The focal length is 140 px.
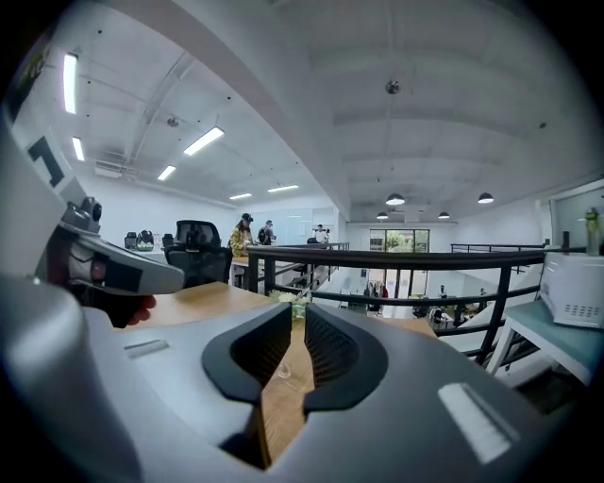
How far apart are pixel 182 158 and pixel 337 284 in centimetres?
598.1

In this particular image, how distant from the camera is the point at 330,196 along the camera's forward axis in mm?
3553

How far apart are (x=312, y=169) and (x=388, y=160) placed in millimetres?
3343

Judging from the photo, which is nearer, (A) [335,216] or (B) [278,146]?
(B) [278,146]

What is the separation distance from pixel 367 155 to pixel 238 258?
14.453ft

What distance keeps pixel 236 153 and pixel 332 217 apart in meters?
4.02

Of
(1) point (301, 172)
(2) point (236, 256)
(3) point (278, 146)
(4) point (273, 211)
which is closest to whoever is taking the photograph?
(2) point (236, 256)

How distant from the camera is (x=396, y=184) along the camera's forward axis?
5086mm

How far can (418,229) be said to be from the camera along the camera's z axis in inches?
206.40

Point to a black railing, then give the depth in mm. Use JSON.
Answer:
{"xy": [395, 259], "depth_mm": 591}

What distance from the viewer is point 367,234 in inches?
232.68

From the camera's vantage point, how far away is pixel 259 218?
236.51 inches

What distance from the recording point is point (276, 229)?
18.915 ft

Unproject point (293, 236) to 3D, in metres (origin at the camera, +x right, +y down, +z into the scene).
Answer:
(-0.303, -0.008, 5.594)

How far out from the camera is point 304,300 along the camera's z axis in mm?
553

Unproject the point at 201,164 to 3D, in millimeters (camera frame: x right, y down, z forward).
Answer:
(-3503, -2518, 4081)

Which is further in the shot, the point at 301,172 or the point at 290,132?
the point at 301,172

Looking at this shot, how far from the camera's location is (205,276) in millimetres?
938
